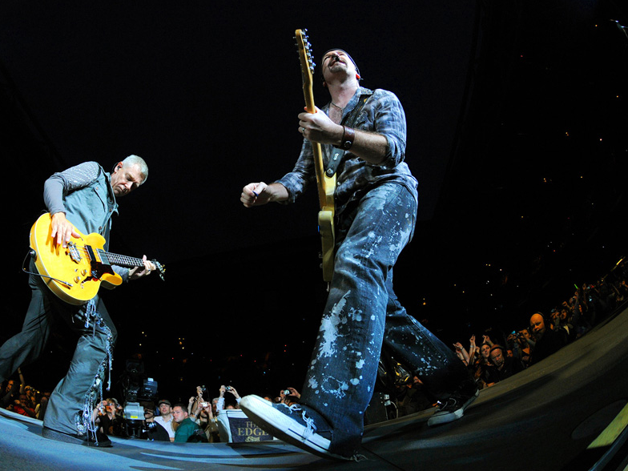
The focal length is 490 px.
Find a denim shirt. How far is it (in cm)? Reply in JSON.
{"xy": [351, 164], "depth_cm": 187.8}
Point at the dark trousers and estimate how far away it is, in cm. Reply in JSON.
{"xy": [34, 344], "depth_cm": 227.8}
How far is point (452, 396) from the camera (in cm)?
170.2
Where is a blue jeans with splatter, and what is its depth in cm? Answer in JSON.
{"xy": [370, 320], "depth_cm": 144.2}
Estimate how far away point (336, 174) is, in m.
1.916
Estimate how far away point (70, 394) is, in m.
2.147
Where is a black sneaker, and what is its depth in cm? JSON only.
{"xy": [291, 424], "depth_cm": 119.5}
